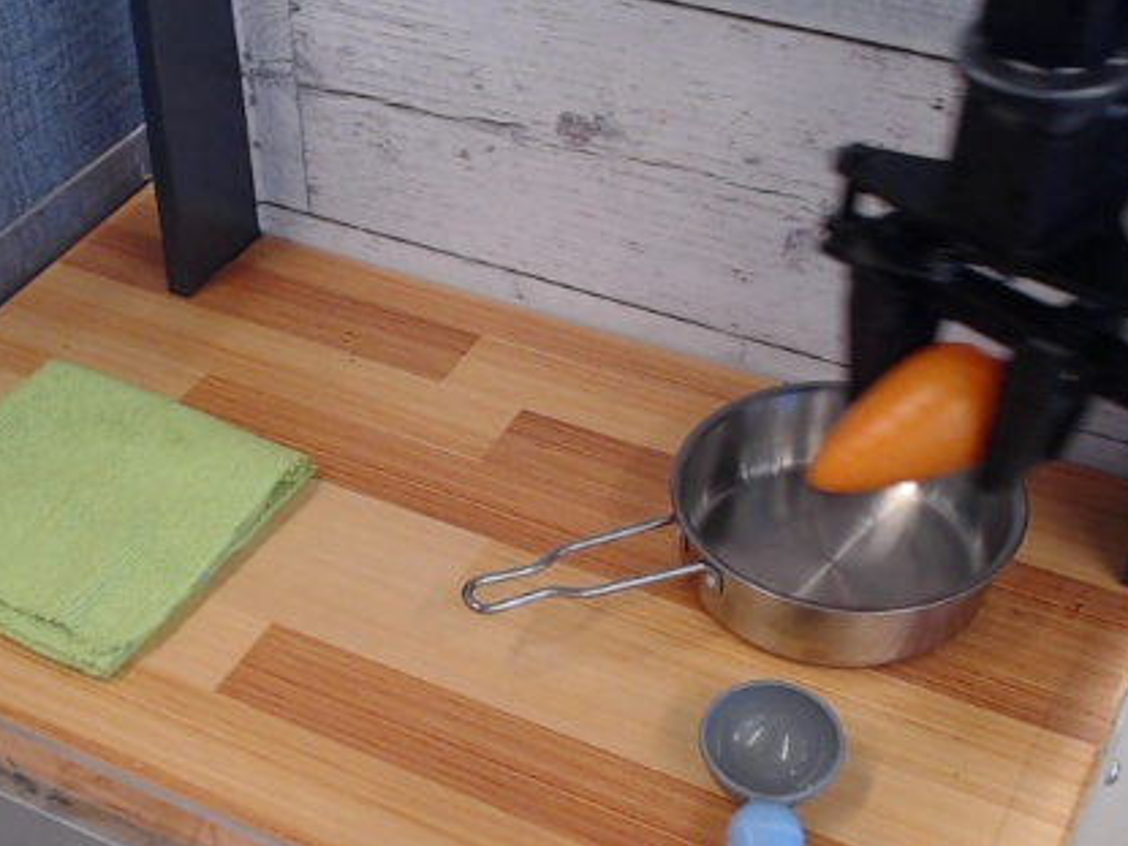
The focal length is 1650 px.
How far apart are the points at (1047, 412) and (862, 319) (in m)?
0.06
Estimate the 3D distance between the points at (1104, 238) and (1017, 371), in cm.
3.7
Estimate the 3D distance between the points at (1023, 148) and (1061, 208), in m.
0.02
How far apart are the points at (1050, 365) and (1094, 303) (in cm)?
1.9
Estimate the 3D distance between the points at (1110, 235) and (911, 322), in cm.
5.8
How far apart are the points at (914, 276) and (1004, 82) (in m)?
0.07
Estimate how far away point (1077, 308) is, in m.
0.40
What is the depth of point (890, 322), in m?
0.43
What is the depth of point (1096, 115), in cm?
37.6
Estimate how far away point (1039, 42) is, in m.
0.36
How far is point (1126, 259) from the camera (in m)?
0.39
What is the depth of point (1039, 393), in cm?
40.5
